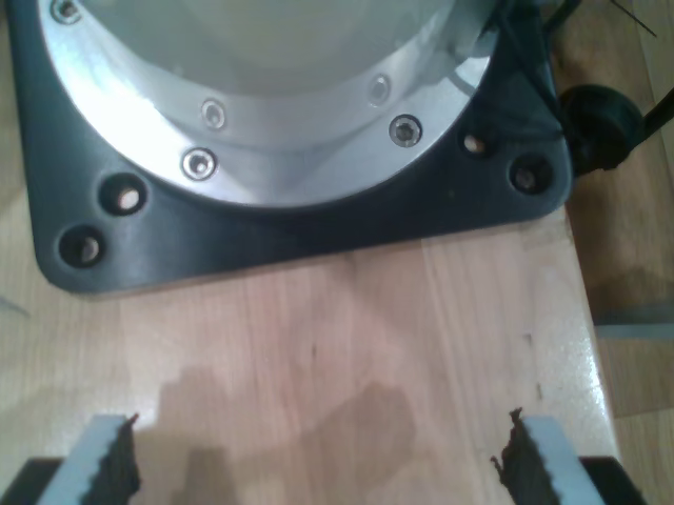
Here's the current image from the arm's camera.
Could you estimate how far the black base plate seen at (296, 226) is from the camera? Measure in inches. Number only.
6.9

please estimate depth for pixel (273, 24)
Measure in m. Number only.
0.115

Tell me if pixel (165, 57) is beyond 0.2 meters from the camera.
Nope.

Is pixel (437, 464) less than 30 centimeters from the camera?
Yep.

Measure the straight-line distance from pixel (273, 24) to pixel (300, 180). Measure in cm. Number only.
5.5

